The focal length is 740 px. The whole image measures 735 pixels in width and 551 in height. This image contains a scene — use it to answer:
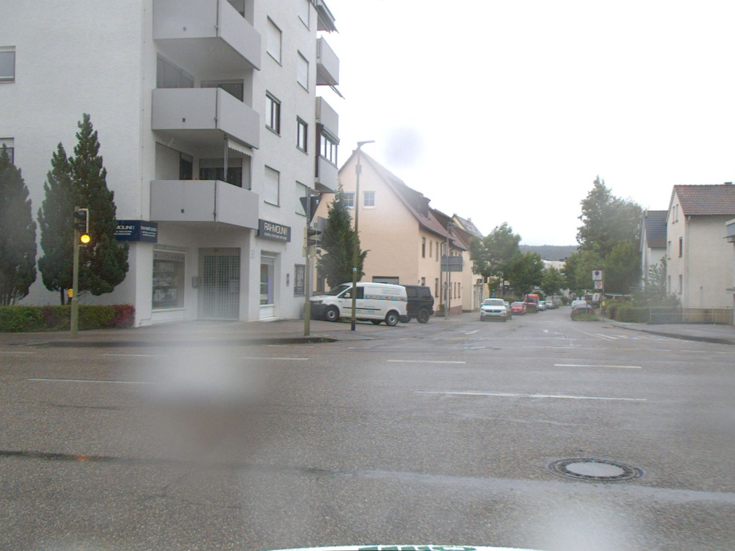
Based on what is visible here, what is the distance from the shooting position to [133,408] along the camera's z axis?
29.0 ft

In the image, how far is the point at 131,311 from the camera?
22190 mm

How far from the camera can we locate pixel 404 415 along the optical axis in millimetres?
8262

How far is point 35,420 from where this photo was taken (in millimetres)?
8216

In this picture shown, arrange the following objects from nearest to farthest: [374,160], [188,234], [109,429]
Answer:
[109,429]
[188,234]
[374,160]

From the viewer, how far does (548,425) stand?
7.56 meters

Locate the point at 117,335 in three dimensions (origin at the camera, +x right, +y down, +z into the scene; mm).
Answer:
(-6455, 1474, 19240)

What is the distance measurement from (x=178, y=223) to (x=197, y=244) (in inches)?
74.2

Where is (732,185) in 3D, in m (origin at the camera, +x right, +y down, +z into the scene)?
(29.04, -6.81, 58.43)

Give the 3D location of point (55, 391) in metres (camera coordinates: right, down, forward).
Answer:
(-4.28, 1.52, 10.25)

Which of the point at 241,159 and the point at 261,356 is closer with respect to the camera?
the point at 261,356

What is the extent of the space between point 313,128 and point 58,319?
1753 cm

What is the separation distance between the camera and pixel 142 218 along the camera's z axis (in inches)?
897

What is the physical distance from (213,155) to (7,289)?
912cm

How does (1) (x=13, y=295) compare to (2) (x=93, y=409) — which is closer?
(2) (x=93, y=409)

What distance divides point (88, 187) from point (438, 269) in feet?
138

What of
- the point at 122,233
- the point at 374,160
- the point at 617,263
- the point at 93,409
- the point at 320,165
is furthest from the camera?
the point at 617,263

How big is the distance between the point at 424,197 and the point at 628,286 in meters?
30.5

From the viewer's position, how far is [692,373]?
11.4 m

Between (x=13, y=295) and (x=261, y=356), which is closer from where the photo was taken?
(x=261, y=356)

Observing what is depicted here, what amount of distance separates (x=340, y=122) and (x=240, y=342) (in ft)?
73.0

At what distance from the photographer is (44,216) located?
68.6ft

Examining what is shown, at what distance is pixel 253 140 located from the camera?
25.9 metres
